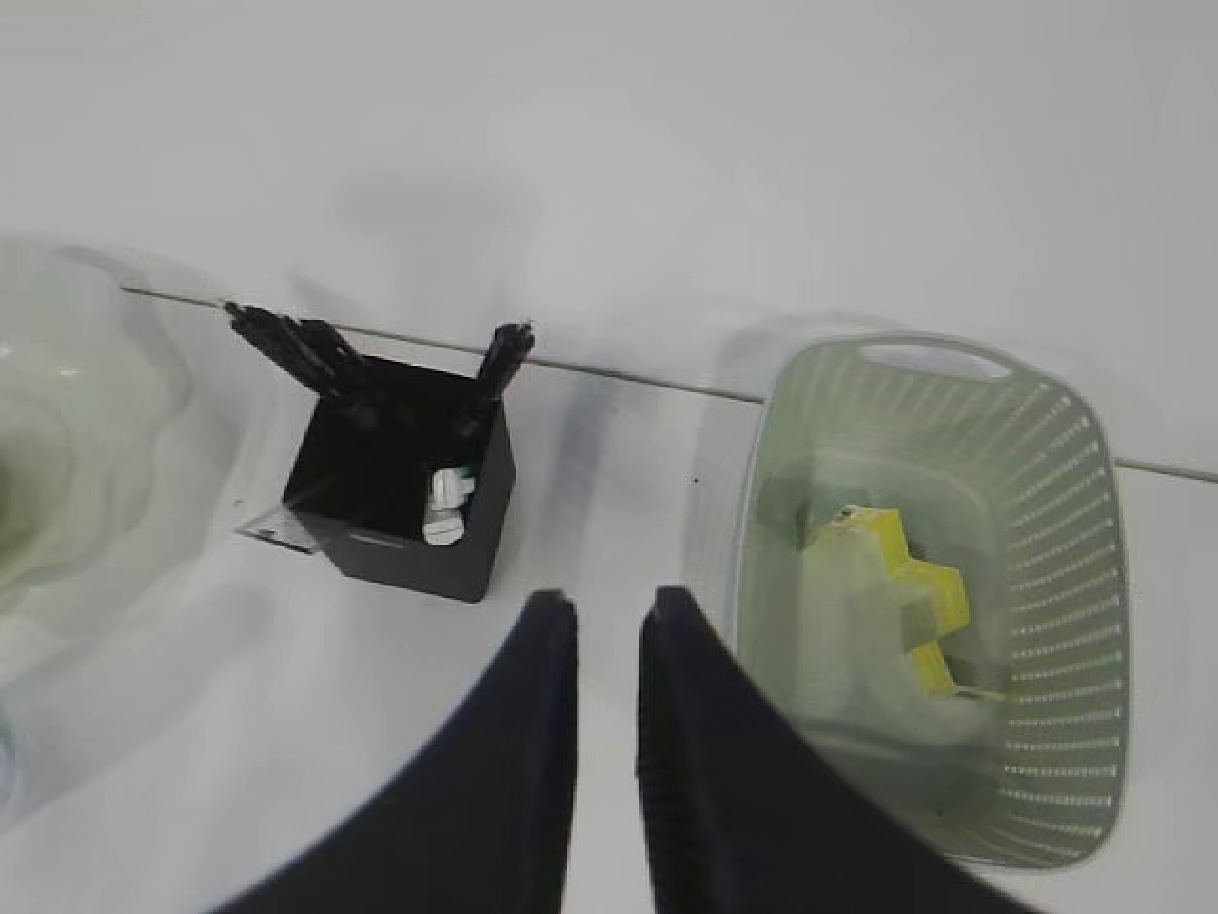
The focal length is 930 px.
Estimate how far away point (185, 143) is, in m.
0.571
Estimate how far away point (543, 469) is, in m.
0.494
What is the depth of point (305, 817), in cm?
42.6
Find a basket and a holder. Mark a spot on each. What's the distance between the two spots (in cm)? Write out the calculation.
Basket: pixel (1066, 631), depth ≈ 41.5 cm
Holder: pixel (391, 503), depth ≈ 39.0 cm
Difference across the image ≈ 29.8 cm
Depth difference = 41.5 - 39.0 = 2.5 cm
Total distance = √(difference across the image² + depth difference²) = √(29.8² + 2.5²) = 29.9 cm
